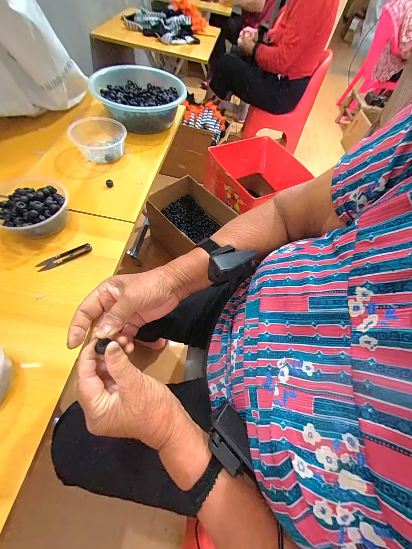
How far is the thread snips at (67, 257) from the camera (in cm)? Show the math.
Edge pixels: (38, 268), (91, 247)
Actual span ≈ 11.5 cm
Span in pixels = sqrt((91 - 38)^2 + (268 - 247)^2) = 57 px
Focal length ≈ 210 px
Distance = focal length * actual span / span in pixels = 210 * 11.5 / 57 = 42.4 cm
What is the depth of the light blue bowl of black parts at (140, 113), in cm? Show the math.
Edge pixels: (90, 93), (186, 93)
Actual span ≈ 30.2 cm
Span in pixels = 186 - 90 = 96 px
Distance = focal length * actual span / span in pixels = 210 * 30.2 / 96 = 66.1 cm
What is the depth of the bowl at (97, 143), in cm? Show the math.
Edge pixels: (67, 135), (127, 135)
Actual span ≈ 16.1 cm
Span in pixels = 127 - 67 = 60 px
Distance = focal length * actual span / span in pixels = 210 * 16.1 / 60 = 56.4 cm
